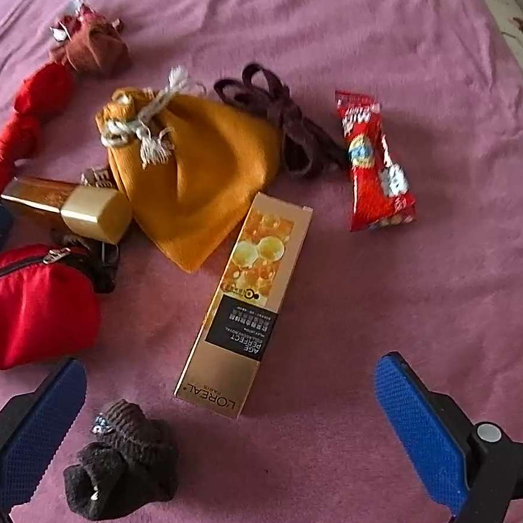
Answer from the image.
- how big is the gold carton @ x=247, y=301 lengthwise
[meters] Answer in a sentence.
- The object referred to as the gold carton @ x=247, y=301 is roughly 0.122 meters long.
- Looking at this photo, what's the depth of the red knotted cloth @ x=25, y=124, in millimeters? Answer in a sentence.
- In this image, the depth of the red knotted cloth @ x=25, y=124 is roughly 266 millimeters.
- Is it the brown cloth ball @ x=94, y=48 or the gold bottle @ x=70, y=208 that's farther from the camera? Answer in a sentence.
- Between the brown cloth ball @ x=94, y=48 and the gold bottle @ x=70, y=208, the one lying at greater depth is the brown cloth ball.
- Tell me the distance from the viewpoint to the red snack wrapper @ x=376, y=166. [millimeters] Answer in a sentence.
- Seen from the camera, the red snack wrapper @ x=376, y=166 lies at a depth of 221 millimeters.
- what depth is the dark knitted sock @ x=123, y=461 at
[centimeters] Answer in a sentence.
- Looking through the camera, the dark knitted sock @ x=123, y=461 is about 16.5 centimeters away.
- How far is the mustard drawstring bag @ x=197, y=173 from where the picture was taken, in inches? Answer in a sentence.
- In this image, the depth of the mustard drawstring bag @ x=197, y=173 is roughly 9.3 inches.
